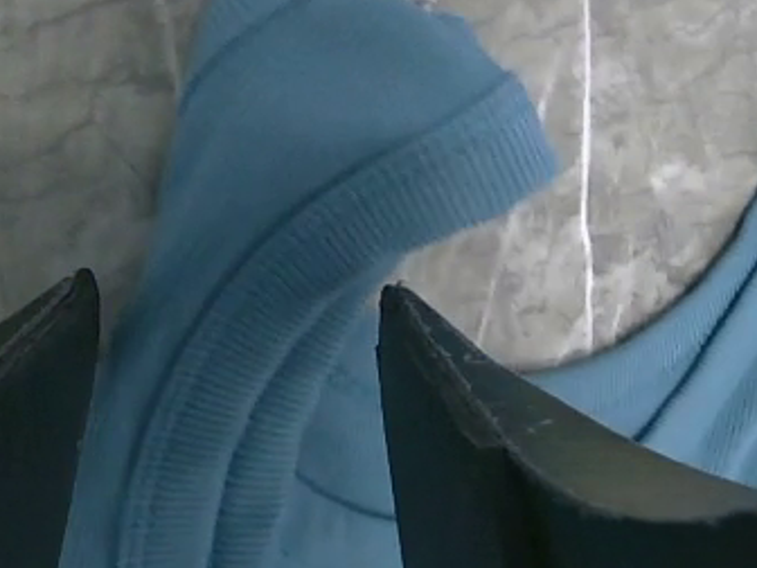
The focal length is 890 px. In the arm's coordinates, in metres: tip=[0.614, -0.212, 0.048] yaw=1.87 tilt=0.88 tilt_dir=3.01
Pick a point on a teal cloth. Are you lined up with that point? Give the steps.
Teal cloth: at (352, 129)
Going straight down, the gripper lands at: (223, 295)
Offset right in the image ≈ 0.020 m
Offset up in the image ≈ 0.030 m
Image right, in the arm's axes = (cos(yaw), sin(yaw)) = (cos(1.87), sin(1.87)) = (-0.295, 0.956)
Image up, in the arm's axes = (-sin(yaw), cos(yaw)) = (-0.956, -0.295)
Move = offset right × image right + offset up × image up = 0.020 × (-0.295, 0.956) + 0.030 × (-0.956, -0.295) = (-0.035, 0.010) m
Goal = tip + move = (0.614, -0.212) + (-0.035, 0.010) = (0.579, -0.202) m
Distance to move = √((-0.035)² + 0.010²) = 0.036 m
Lined up (within 0.02 m)? 0.036 ≥ 0.02, so no
